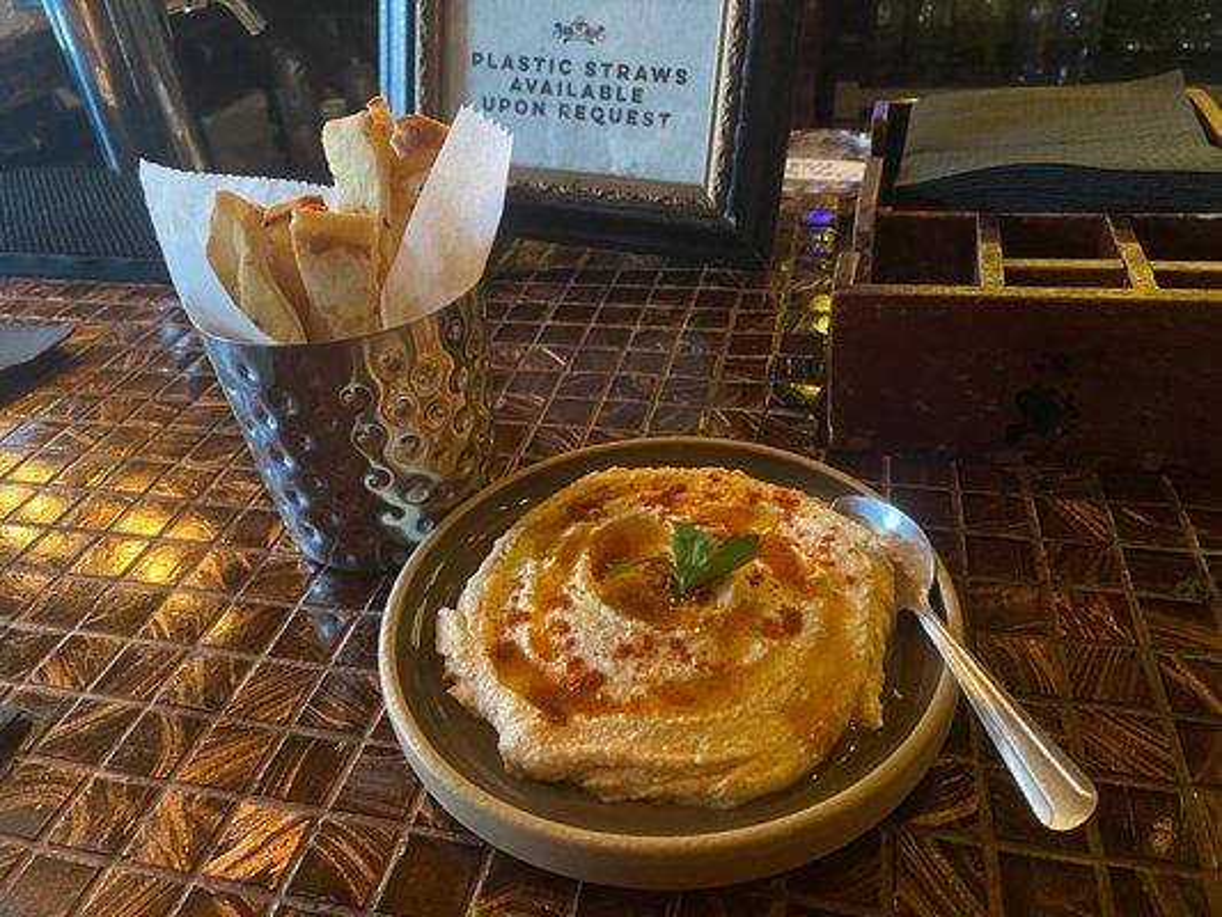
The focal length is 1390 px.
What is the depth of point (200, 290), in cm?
50.2
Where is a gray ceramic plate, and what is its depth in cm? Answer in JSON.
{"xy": [645, 824], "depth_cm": 42.0}
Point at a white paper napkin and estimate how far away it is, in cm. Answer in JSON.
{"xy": [420, 251], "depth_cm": 51.3}
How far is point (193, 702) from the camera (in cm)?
50.5
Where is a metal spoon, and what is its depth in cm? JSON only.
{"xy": [975, 682], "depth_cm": 44.3}
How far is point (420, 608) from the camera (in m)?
0.501
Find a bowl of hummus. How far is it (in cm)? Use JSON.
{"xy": [661, 663], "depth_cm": 44.9}
